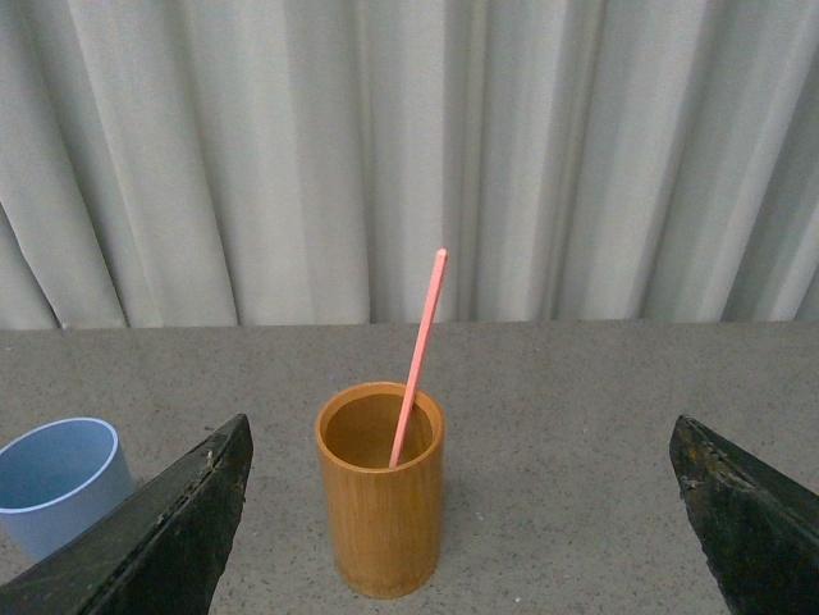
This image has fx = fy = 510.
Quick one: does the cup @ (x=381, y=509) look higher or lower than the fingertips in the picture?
Lower.
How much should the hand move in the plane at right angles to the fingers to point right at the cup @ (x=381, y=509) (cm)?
2.5 cm to the left, then 18.0 cm down.
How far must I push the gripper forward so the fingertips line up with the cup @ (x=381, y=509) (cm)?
12.6 cm.
